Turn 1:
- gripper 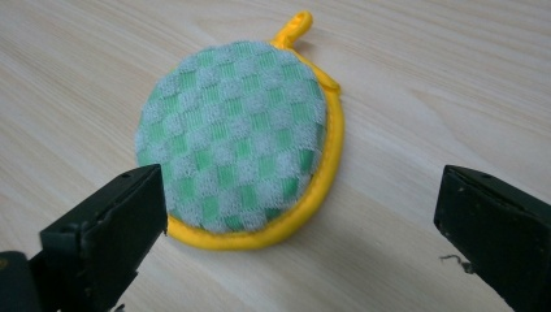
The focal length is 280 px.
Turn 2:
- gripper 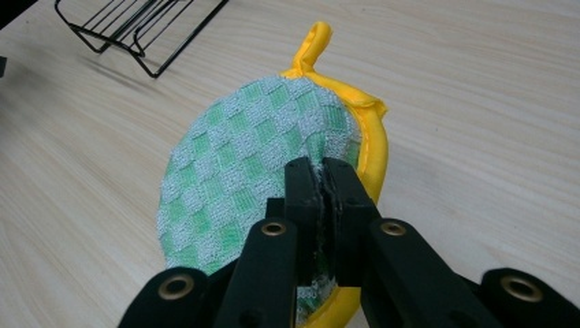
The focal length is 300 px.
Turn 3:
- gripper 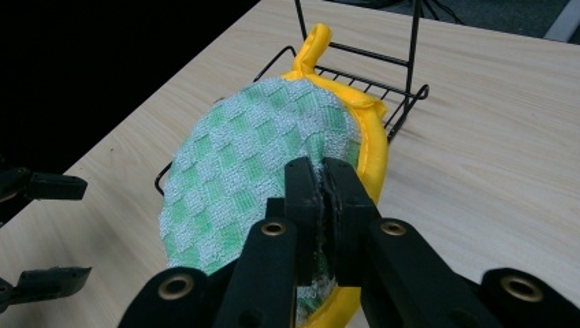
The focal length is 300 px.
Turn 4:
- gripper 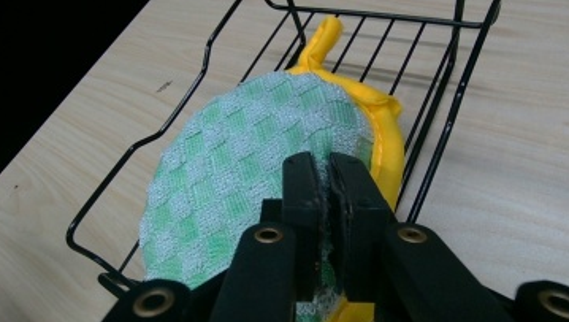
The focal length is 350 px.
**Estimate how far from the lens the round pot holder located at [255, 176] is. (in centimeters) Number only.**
12

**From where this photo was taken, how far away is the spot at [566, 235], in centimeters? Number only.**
15

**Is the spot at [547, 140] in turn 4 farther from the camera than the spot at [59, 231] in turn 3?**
no

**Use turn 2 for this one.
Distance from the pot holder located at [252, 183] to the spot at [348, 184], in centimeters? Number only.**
5

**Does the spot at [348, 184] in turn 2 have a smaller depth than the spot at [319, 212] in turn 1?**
yes

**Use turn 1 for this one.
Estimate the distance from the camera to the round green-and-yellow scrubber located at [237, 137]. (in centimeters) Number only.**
14

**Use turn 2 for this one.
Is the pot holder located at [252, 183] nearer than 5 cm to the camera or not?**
no

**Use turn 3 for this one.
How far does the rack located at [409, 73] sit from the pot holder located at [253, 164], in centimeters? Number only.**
17

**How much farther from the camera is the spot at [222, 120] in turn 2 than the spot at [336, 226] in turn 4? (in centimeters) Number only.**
7

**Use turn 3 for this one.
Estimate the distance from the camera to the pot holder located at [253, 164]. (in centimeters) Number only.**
13

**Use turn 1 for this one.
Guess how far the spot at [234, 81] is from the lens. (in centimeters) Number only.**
15

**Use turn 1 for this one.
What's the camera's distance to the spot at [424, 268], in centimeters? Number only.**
14

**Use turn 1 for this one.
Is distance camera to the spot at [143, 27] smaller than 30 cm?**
yes

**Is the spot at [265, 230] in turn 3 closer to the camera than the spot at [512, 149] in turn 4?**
yes

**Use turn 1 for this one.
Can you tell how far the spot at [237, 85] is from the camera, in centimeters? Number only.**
15

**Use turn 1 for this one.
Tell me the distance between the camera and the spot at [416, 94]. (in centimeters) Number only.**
17

